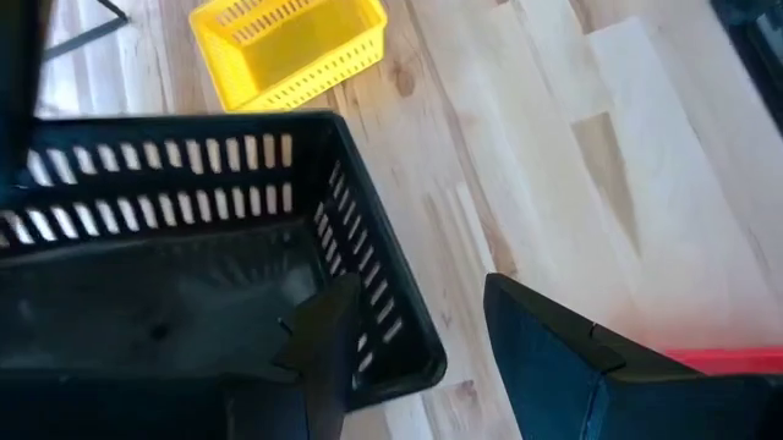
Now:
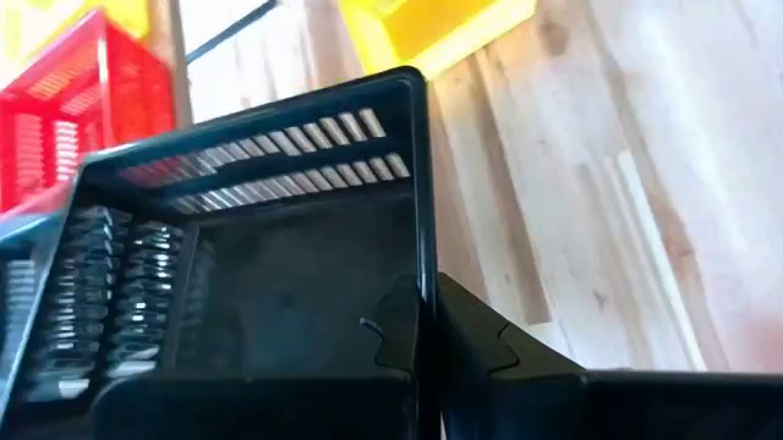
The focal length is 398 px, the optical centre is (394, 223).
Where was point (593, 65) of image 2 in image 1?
[435, 106]
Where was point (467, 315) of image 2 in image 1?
on the gripper
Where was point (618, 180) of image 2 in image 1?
[457, 208]
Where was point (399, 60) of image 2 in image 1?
[260, 89]
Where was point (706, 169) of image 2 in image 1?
[524, 199]
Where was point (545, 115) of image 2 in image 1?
[395, 148]
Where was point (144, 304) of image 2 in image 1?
out of view
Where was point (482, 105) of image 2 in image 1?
hidden
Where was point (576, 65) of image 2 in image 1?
[421, 105]
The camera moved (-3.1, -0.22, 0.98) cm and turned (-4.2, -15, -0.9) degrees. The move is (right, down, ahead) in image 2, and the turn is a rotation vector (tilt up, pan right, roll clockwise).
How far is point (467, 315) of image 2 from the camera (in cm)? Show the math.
In image 1: it moves with the camera, so can't triangulate
Estimated depth ≈ 7.8 cm
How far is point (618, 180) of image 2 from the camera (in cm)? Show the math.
In image 1: (457, 208)
Lens distortion: small
Corrected for the turn = (457, 208) rotated by (4.2, 15, 0.9) degrees = (572, 178)
Shift in x = 572 - 618 = -46 px
Pixels from centre = 572 - 394 = 178 px
Depth = (focal length × move right - pixels from centre × move ahead) / shift = (398 × (-3.1) - 178 × 0.98) / (-46) = (-1233.8 - 174.44) / (-46) = -1408.24 / (-46) = 30.6 cm
